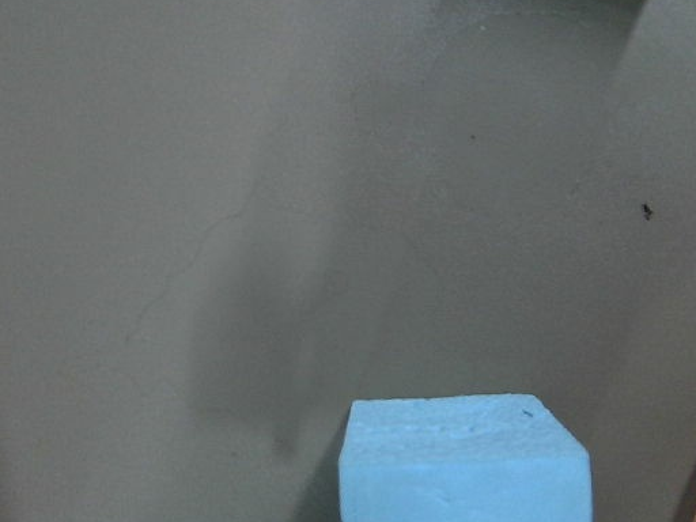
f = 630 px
Let me know the depth of pixel (x=44, y=397). Answer in m. Return JSON.

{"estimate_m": 0.207}

Estimate depth: pixel (x=506, y=415). Answer in m. Return JSON.

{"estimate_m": 0.176}

Quick one: depth of pixel (x=468, y=152), in m? Return JSON.

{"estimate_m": 0.199}

Camera-to-pixel (x=604, y=102) range, in m? Return JSON.

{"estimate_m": 0.196}

Estimate the true distance between pixel (x=72, y=426) and pixel (x=506, y=415). Answer in m. Return JSON.

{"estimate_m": 0.136}

Give me the depth of pixel (x=362, y=377). Answer in m. Return JSON.

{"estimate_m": 0.202}

What's the distance to pixel (x=72, y=426) from the camera position, in m? Return JSON.

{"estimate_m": 0.207}

Give me the range from the camera to pixel (x=355, y=359). Answer in m. Return JSON.

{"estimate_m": 0.202}

